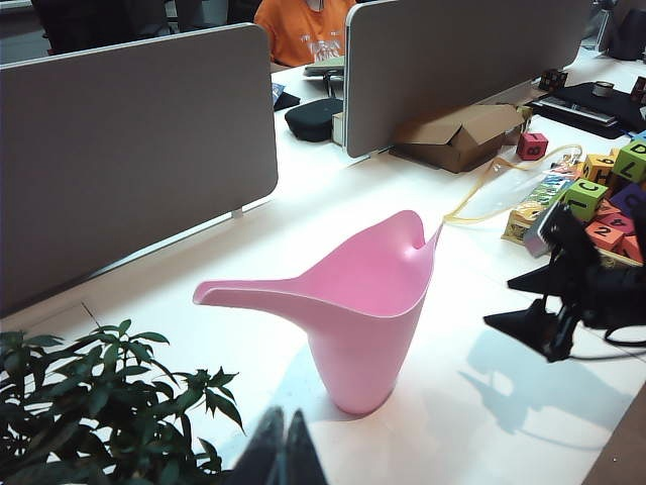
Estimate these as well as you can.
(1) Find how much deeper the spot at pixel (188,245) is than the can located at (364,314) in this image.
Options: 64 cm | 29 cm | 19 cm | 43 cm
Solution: 43 cm
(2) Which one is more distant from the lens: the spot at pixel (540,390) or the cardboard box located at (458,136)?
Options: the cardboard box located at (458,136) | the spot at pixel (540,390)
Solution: the cardboard box located at (458,136)
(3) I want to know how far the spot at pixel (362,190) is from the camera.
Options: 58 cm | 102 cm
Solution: 102 cm
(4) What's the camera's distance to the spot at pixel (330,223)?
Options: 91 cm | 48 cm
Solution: 91 cm
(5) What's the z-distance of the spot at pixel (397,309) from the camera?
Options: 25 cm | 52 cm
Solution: 52 cm
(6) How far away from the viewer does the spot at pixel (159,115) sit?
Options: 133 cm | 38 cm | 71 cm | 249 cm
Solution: 71 cm
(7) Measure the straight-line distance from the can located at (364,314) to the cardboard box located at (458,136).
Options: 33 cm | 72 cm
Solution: 72 cm
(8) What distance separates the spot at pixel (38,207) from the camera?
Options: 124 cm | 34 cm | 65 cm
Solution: 65 cm
